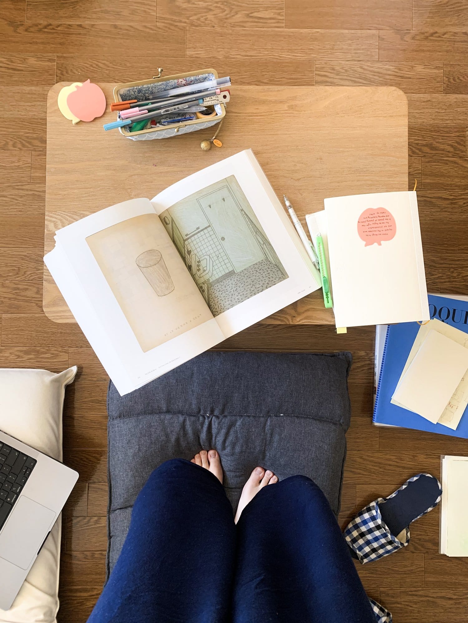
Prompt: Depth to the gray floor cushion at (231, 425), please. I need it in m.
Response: In this image, the depth of the gray floor cushion at (231, 425) is roughly 1.235 m.

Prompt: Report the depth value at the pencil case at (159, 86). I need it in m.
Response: From the lens, the pencil case at (159, 86) is about 0.996 m away.

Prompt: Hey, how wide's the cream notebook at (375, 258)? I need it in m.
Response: The cream notebook at (375, 258) is roughly 0.146 m across.

